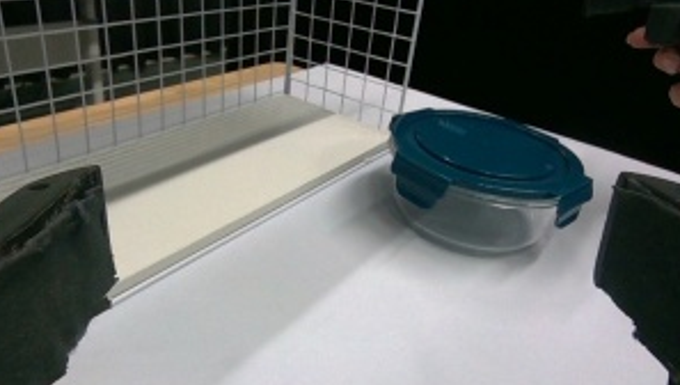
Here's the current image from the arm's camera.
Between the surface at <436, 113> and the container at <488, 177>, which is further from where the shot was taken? surface at <436, 113>
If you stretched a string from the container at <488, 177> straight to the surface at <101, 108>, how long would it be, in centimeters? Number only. 38.1
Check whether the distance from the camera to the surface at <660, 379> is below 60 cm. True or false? true
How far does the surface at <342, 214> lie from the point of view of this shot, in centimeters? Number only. 41.1
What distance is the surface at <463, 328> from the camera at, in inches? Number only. 12.5
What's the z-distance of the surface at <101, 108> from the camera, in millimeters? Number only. 491
